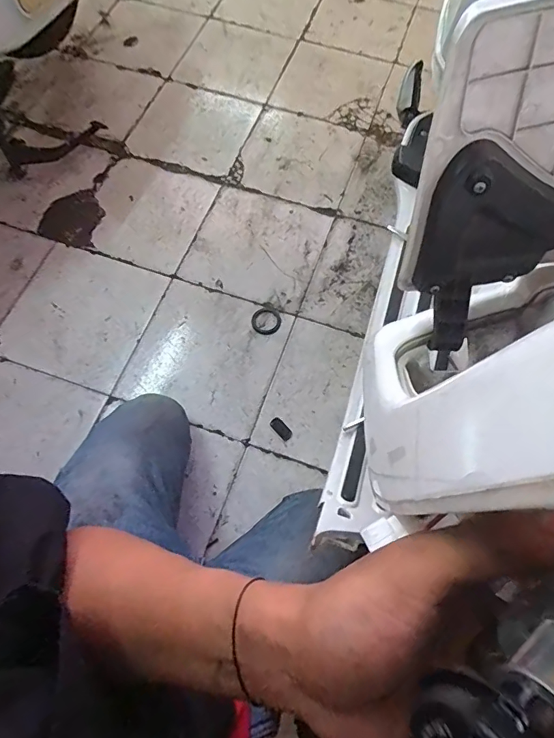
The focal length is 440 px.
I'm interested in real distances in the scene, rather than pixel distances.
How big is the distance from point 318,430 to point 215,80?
1.018m

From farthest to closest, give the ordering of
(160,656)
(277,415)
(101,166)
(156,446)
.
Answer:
(101,166) → (277,415) → (156,446) → (160,656)

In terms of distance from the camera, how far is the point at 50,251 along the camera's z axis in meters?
1.061

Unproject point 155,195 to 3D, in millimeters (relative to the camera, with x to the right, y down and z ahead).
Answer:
(-301, -433, 1097)

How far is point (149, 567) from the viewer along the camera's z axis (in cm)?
27.5

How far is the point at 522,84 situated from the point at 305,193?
34.46 inches

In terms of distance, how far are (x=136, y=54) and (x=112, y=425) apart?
1.249 meters

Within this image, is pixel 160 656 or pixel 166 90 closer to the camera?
pixel 160 656

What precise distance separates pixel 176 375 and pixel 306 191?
0.566m

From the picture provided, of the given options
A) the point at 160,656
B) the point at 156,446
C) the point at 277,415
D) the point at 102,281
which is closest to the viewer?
the point at 160,656

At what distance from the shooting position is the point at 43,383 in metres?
0.930

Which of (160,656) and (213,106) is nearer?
(160,656)

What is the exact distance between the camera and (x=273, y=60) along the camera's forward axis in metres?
1.262

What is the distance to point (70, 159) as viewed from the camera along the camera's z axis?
1.141 m

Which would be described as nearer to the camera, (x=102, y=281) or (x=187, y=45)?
(x=102, y=281)

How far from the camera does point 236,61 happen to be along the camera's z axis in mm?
1249

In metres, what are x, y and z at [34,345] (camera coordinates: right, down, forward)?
(-0.511, -0.051, 0.961)

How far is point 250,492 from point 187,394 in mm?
234

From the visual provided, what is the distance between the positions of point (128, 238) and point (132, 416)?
49.3cm

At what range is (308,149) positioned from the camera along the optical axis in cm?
116.0

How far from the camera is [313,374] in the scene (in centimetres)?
92.8

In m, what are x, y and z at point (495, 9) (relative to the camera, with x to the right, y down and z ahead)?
(0.125, -0.206, 0.239)

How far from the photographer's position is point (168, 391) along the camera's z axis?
92.8 centimetres
